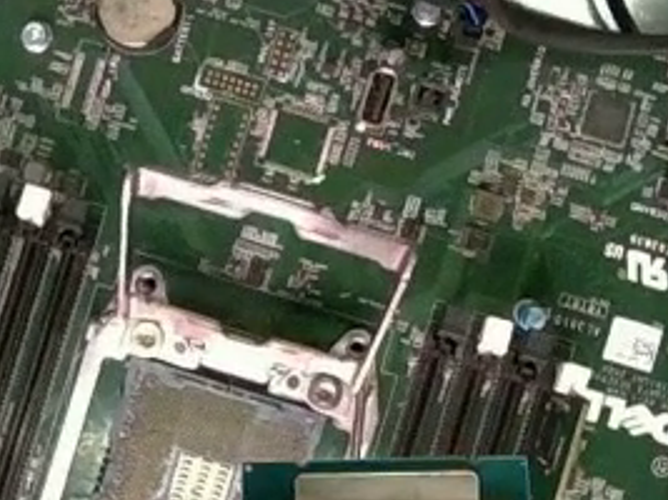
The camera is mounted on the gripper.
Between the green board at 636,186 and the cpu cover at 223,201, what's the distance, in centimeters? 11 centimeters.
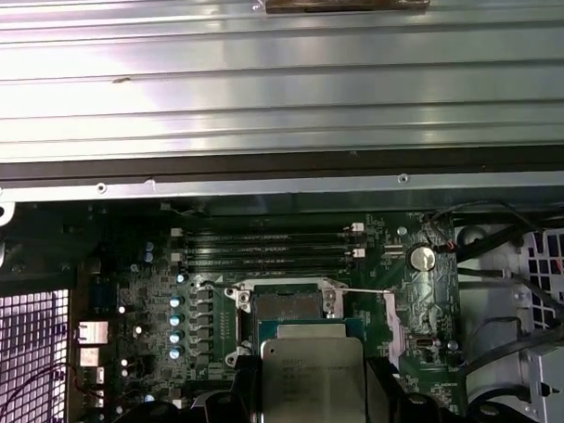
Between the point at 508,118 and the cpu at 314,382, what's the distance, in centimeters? 33 centimeters.
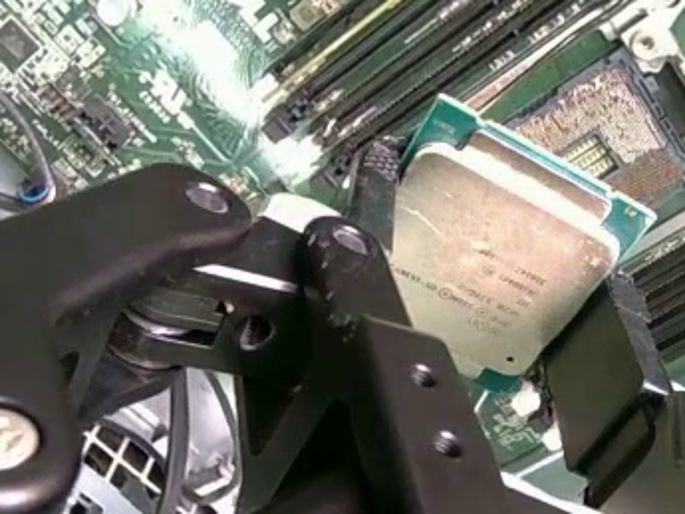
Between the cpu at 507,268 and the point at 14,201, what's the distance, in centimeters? 17 centimeters.
